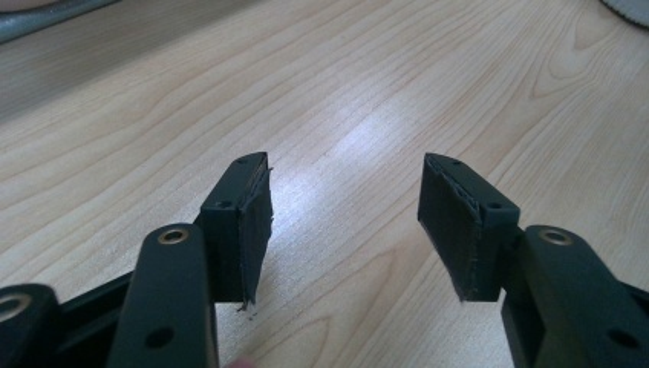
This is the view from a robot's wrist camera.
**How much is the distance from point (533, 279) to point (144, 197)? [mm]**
roughly 138 millimetres

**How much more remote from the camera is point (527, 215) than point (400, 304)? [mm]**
roughly 29 millimetres

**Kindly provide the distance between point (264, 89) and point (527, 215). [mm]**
roughly 147 millimetres

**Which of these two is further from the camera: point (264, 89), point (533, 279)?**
point (264, 89)

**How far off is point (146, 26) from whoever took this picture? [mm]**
roughly 180 millimetres

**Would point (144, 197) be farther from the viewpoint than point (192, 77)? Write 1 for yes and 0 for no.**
0

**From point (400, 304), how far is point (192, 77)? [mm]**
roughly 147 millimetres

